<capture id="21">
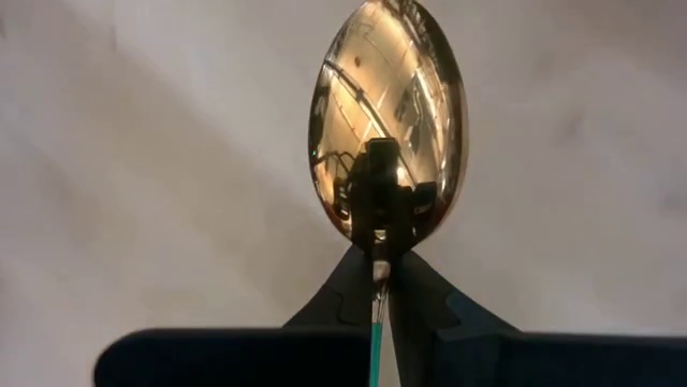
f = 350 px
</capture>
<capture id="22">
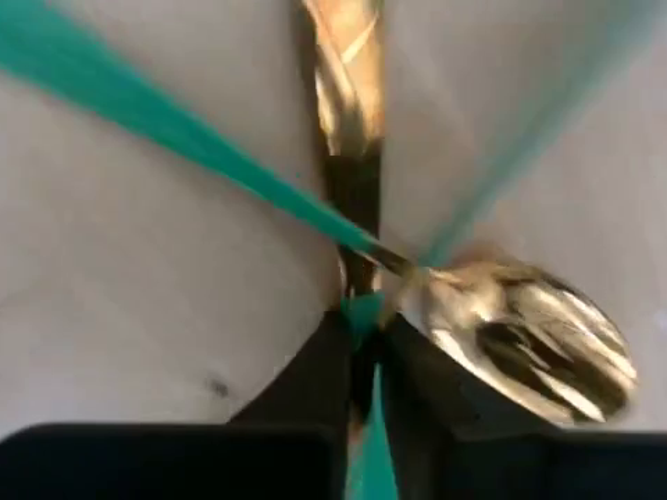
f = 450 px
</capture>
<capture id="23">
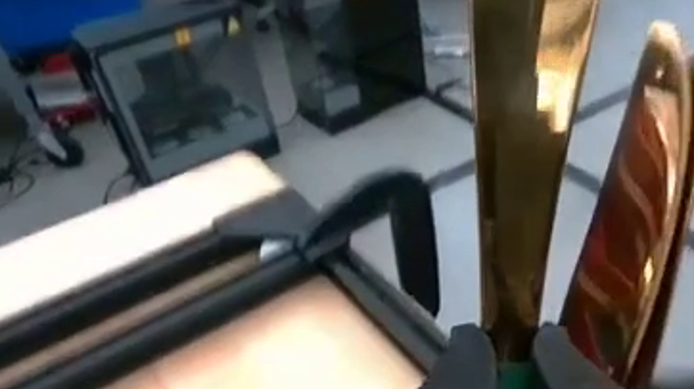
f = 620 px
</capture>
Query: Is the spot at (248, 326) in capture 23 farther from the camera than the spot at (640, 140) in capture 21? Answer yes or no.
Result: Yes
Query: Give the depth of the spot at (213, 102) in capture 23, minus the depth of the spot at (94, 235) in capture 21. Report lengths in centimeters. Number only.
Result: 197.0
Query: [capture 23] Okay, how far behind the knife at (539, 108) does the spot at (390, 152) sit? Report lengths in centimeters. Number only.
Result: 210.8
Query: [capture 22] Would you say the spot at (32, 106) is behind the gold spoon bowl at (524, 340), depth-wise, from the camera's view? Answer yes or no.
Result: No
